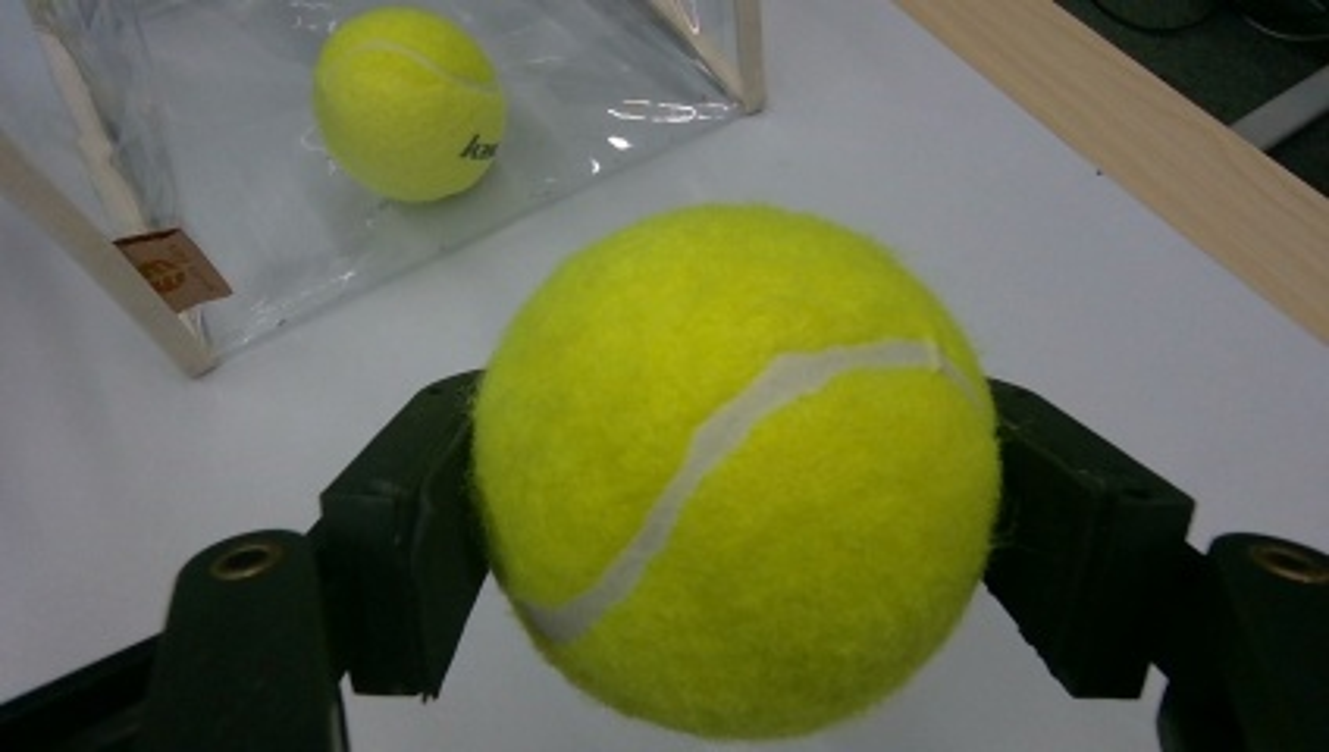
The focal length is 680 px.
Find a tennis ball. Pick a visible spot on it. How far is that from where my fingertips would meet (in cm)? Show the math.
Where the fingertips would meet: at (717, 415), depth ≈ 11.2 cm
Tennis ball: at (735, 415), depth ≈ 6.3 cm
Forward = object depth - fingertip depth = 6.3 - 11.2 = -4.9 cm
Right of the fingertips ≈ -0.2 cm
Down from the fingertips ≈ -0.3 cm
Distance = √(forward² + right² + down²) = √((-4.9)² + (-0.2)² + (-0.3)²) = 4.9 cm
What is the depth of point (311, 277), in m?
0.258
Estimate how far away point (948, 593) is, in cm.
6.9
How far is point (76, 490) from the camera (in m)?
0.222
